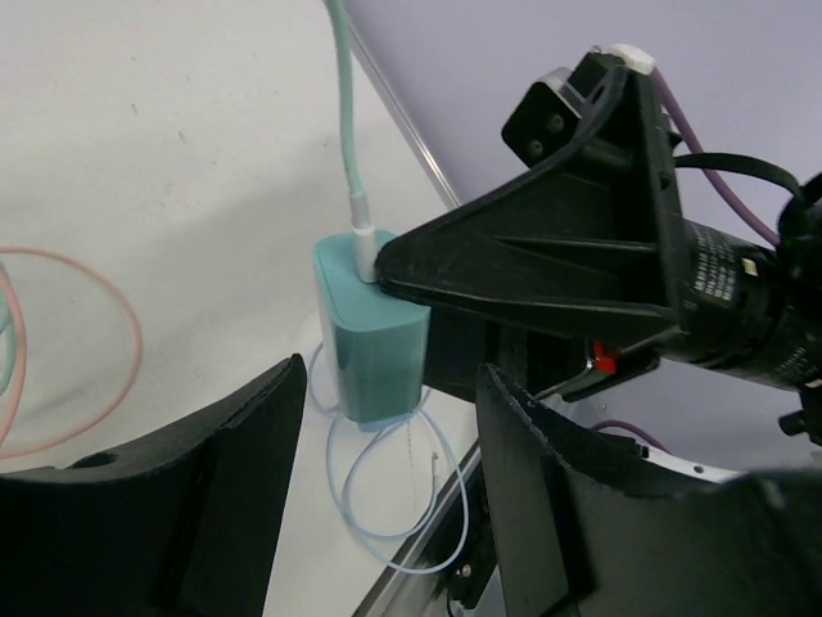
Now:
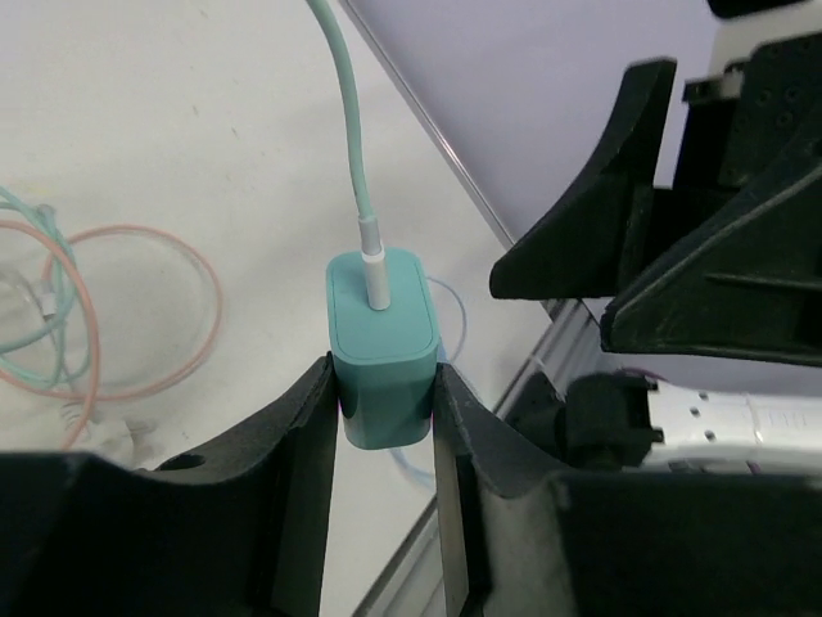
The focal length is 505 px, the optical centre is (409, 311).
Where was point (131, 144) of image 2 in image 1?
[44, 145]
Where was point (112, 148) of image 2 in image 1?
[17, 148]
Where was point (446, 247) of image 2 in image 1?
hidden
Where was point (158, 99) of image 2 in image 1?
[86, 93]
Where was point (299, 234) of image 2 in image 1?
[248, 259]
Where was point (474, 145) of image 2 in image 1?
[459, 164]
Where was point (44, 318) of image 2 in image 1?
out of view
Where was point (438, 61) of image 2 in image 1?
[426, 70]
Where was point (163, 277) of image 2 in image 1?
[69, 308]
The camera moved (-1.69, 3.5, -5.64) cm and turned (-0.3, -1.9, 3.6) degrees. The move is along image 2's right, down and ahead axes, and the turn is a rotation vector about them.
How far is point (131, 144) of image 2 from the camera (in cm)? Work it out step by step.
In image 1: (44, 145)
Lens distortion: small
Without the rotation = (44, 145) rotated by (0.3, 1.9, -3.6) degrees = (59, 168)
Parallax in x = 59 - 131 = -72 px
Pixels from centre = 59 - 409 = -350 px
Depth = (focal length * move right - pixels from centre * move ahead) / parallax = (505 * (-1.69) - (-350) * (-5.64)) / (-72) = (-853.45 - 1974) / (-72) = -2827.45 / (-72) = 39.3 cm
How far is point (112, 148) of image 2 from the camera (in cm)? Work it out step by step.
In image 1: (17, 148)
Lens distortion: small
Without the rotation = (17, 148) rotated by (0.3, 1.9, -3.6) degrees = (33, 173)
Parallax in x = 33 - 112 = -79 px
Pixels from centre = 33 - 409 = -376 px
Depth = (focal length * move right - pixels from centre * move ahead) / parallax = (505 * (-1.69) - (-376) * (-5.64)) / (-79) = (-853.45 - 2120.64) / (-79) = -2974.09 / (-79) = 37.6 cm
